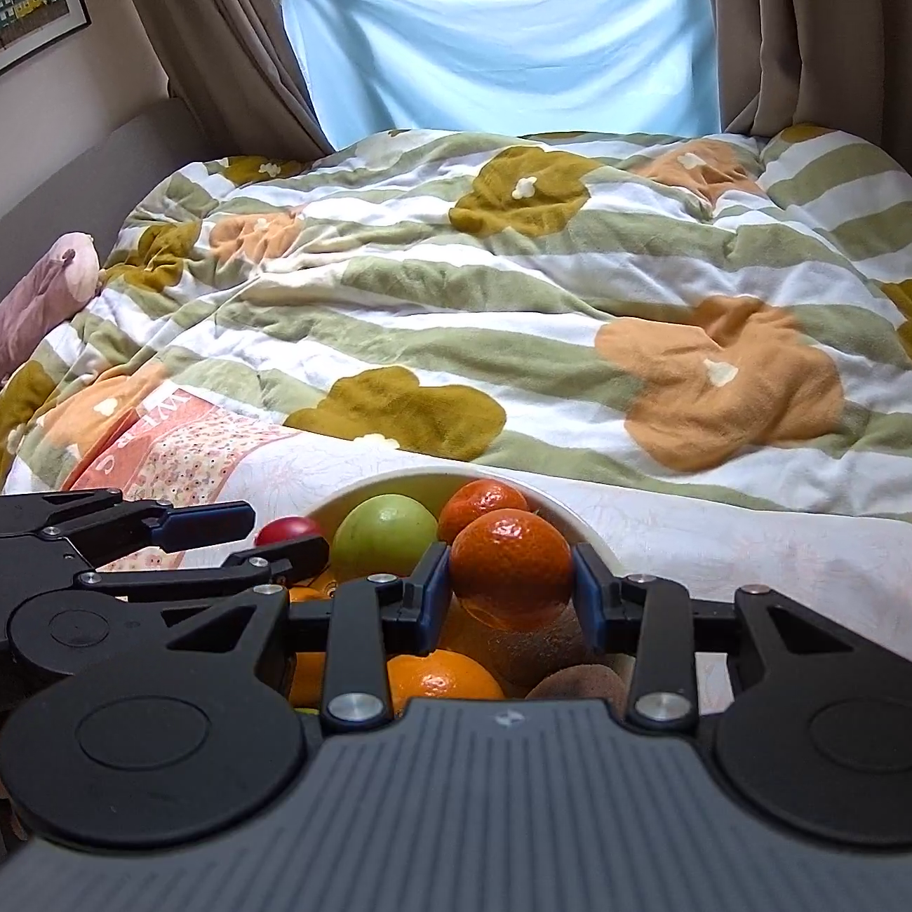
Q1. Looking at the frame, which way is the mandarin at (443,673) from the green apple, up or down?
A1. down

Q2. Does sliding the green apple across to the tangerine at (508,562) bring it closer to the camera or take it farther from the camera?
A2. closer

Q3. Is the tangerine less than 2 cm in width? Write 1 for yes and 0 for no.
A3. 0

